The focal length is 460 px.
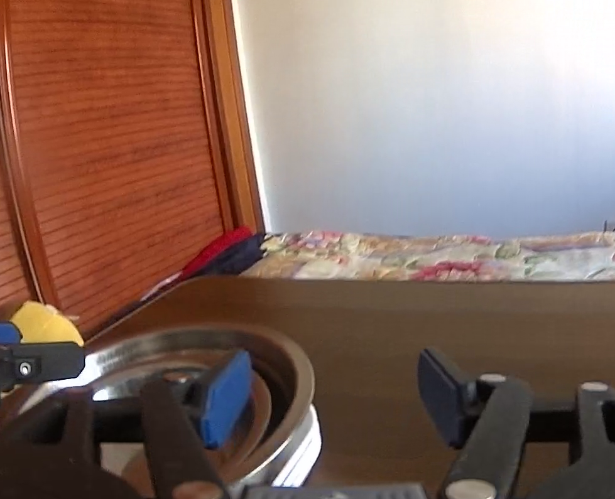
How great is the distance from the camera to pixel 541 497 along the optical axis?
5.2cm

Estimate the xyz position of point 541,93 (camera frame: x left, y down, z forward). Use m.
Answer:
(-1.009, -0.686, 1.758)

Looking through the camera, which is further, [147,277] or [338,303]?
[147,277]

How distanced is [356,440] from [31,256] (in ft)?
2.852

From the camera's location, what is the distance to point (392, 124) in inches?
83.32

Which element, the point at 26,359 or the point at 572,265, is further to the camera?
the point at 572,265

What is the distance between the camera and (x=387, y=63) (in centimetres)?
203.3

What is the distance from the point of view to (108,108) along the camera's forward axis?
1.050 meters

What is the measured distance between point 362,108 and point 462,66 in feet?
1.721

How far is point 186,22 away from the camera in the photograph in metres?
1.271

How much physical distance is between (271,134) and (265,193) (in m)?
0.333

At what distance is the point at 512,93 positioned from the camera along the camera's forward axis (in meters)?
1.820

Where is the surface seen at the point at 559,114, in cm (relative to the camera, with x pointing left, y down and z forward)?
(-108.7, -59.3, 175.1)

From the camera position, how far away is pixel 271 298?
52.8cm

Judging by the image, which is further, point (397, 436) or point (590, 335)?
point (590, 335)

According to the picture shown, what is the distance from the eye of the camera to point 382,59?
2.040 metres

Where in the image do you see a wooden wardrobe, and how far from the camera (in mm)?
(21, 88), 823 mm

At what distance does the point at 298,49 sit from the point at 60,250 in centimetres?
169.9
